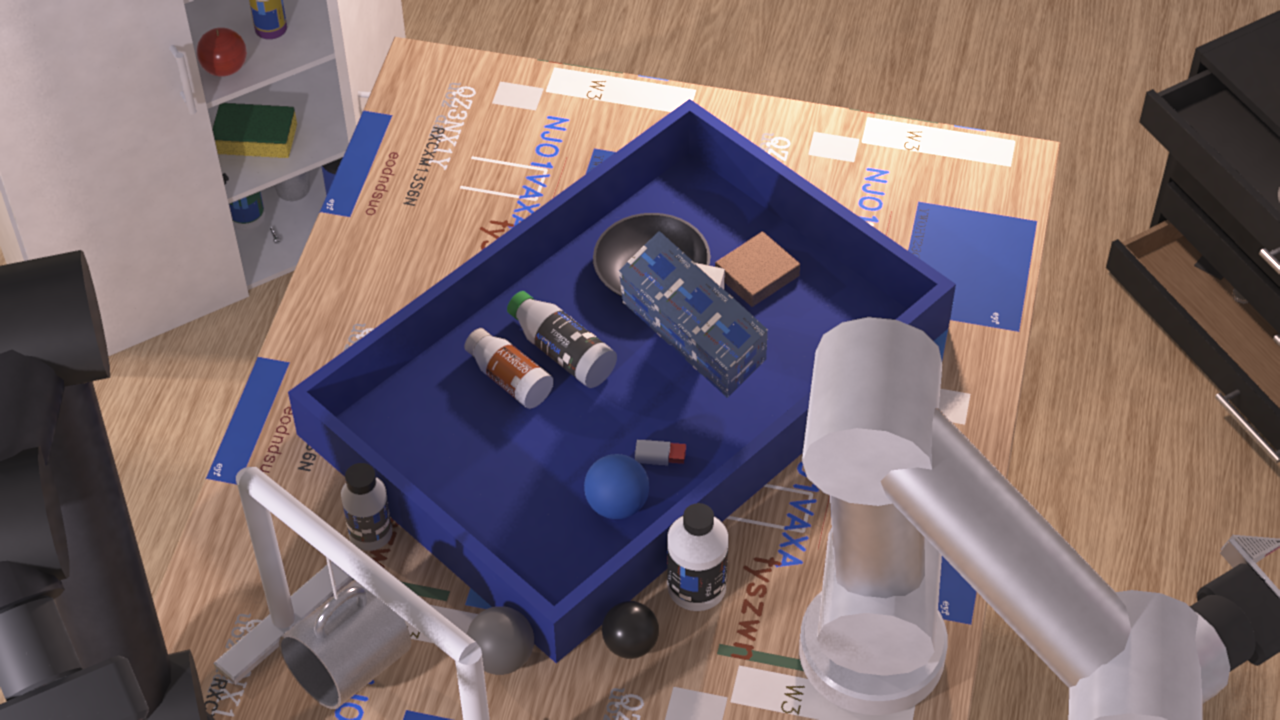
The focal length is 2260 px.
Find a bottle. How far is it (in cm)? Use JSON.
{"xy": [697, 559], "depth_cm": 219.8}
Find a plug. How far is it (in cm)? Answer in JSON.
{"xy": [659, 452], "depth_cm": 236.6}
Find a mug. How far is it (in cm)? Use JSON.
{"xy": [344, 645], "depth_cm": 211.4}
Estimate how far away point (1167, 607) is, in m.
1.889
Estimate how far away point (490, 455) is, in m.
2.385
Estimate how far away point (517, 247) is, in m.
2.492
